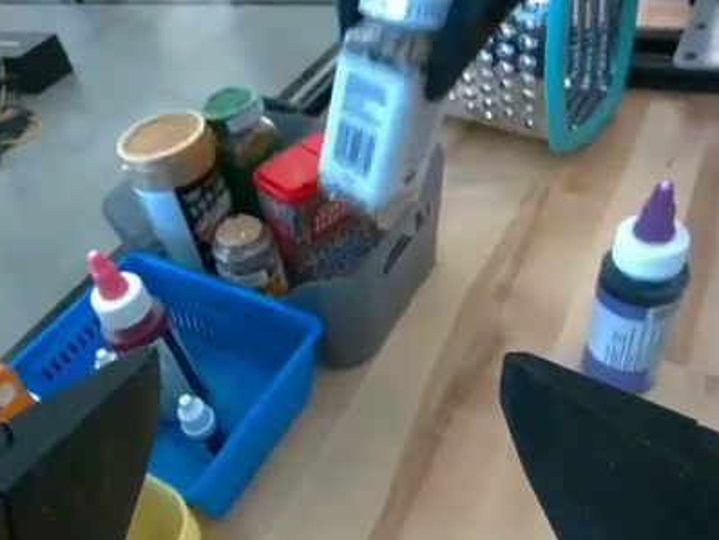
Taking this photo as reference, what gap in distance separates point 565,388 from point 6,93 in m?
3.288

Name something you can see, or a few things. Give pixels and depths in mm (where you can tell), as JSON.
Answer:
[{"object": "grey tray", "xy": [406, 252], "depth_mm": 342}, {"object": "clear spice jar", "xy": [368, 107]}]

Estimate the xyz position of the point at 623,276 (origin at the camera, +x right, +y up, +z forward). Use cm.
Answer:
(11.3, -0.3, 27.2)

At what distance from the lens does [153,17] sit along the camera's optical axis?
3.285 metres

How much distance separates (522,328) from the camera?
1.172 ft

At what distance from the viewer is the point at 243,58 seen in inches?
105.44

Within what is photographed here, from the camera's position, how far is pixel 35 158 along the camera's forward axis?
231.8 cm

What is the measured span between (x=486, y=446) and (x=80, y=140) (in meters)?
2.507

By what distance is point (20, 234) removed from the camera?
1.945 meters

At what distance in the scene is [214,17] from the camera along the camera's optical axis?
3.128m

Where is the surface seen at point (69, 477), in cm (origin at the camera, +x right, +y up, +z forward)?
(-3.5, -2.5, 6.7)

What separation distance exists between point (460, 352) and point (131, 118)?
2.443 meters

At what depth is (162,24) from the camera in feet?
10.404

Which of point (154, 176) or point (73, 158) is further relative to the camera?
point (73, 158)

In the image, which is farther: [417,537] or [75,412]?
[417,537]

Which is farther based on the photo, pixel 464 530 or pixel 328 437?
pixel 328 437

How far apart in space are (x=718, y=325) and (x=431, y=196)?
0.168 metres

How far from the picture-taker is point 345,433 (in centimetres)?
31.9
